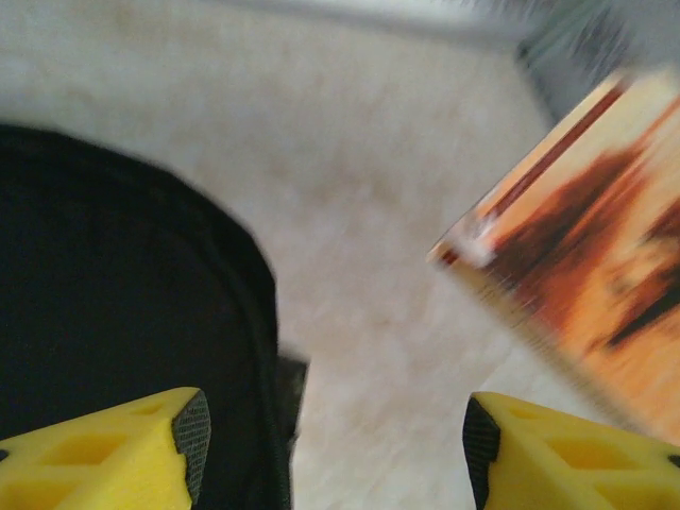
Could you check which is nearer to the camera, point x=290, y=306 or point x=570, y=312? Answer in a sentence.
The nearer one is point x=570, y=312.
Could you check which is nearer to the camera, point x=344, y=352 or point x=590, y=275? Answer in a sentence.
The nearer one is point x=590, y=275.
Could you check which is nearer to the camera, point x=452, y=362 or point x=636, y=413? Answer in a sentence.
The nearer one is point x=636, y=413.
